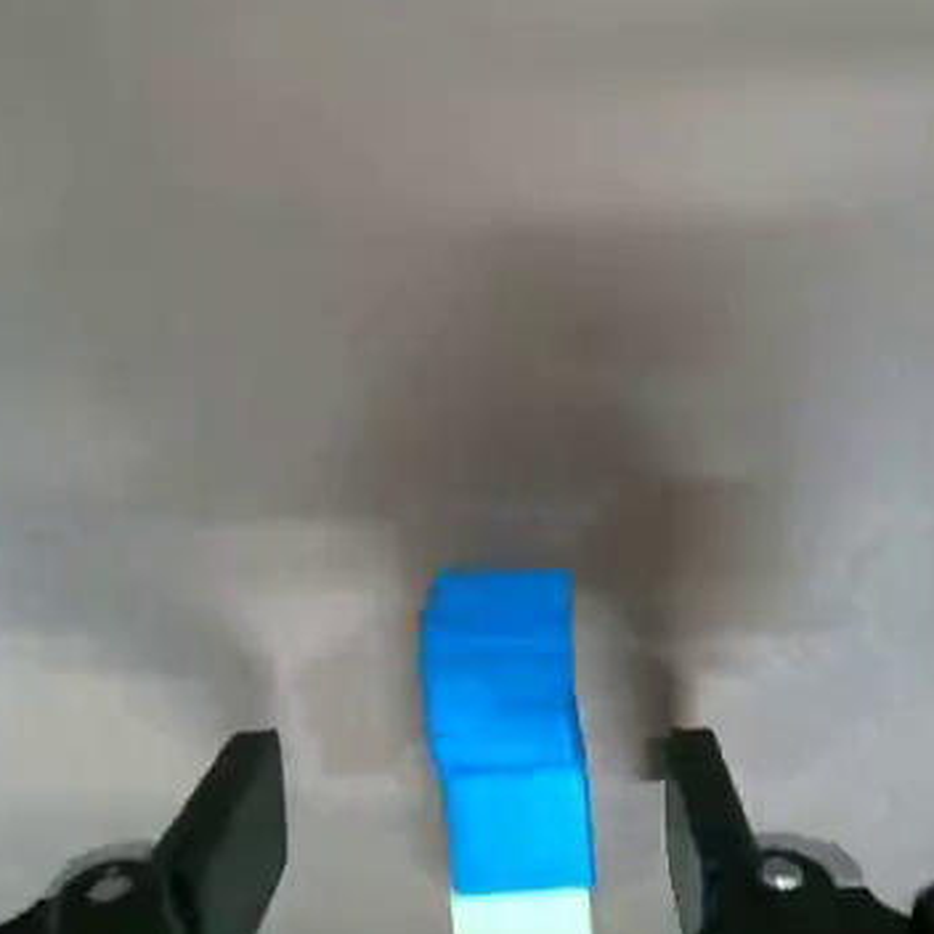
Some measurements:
Report the blue cube's offset above or below the gripper's aim line in the gripper's frame. Answer: Just 17 millimetres up.
Guess how far the blue cube is from the lens. Answer: Looks like 127 millimetres.
